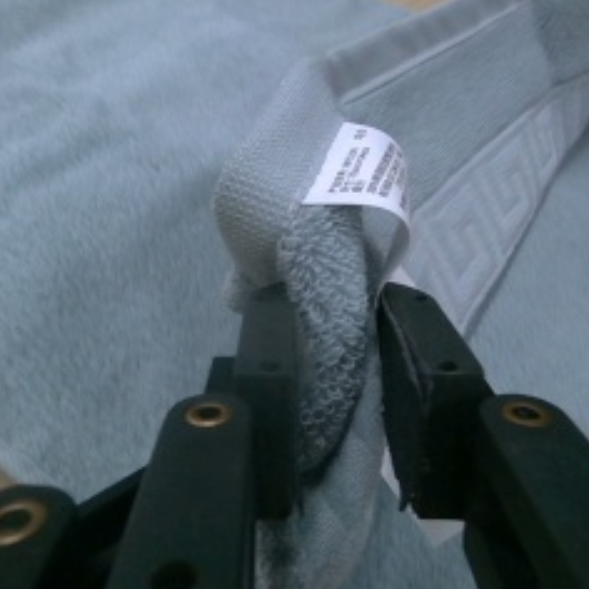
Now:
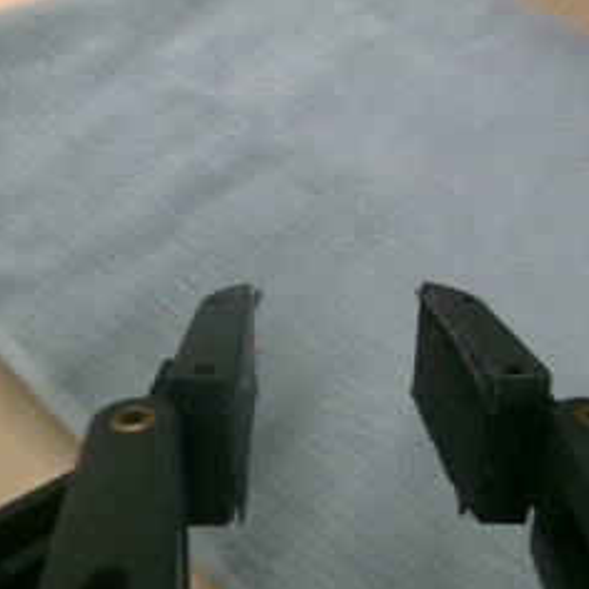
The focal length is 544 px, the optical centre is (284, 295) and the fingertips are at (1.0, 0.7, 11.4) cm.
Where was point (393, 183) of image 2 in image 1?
[234, 156]
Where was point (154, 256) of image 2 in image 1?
out of view
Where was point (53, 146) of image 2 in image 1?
out of view
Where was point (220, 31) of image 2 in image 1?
[74, 35]
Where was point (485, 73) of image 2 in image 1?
[335, 61]
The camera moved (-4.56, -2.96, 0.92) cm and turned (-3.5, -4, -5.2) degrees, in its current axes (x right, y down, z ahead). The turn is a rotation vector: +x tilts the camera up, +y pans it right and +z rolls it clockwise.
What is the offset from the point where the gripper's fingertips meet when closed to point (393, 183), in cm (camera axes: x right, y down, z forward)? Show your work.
Same point in image 1: (234, 156)
Lens distortion: small
Without the rotation = (234, 156) rotated by (3.5, 4, 5.2) degrees = (286, 118)
Disparity in x = 286 - 393 = -107 px
Pixels from centre = 286 - 284 = 2 px
Depth = (focal length * move right - pixels from centre * move ahead) / disparity = (544 * (-4.56) - 2 * 0.92) / (-107) = (-2480.64 - 1.84) / (-107) = -2482.48 / (-107) = 23.2 cm
Right of the camera = (x - centre x) * depth / focal length = (393 - 284) * 23.2 / 544 = 4.6 cm
Down from the camera = (y - centre y) * depth / focal length = (183 - 295) * 23.2 / 544 = -4.8 cm
From the fingertips = (right, down, depth) - fingertips = (4.6, -4.8, 23.2) - (1.0, 0.7, 11.4) = (3.6, -5.5, 11.8) cm
Between the fingers? no
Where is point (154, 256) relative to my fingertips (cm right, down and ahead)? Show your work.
Same point in image 1: out of view, so can't triangulate
Depth ~ 18.5 cm
Right of the camera = (x - centre x) * depth / focal length = (154 - 284) * 18.5 / 544 = -4.4 cm
Down from the camera = (y - centre y) * depth / focal length = (256 - 295) * 18.5 / 544 = -1.3 cm
From the fingertips = (right, down, depth) - fingertips = (-4.4, -1.3, 18.5) - (1.0, 0.7, 11.4) = (-5.4, -2.0, 7.1) cm
Between the fingers? no
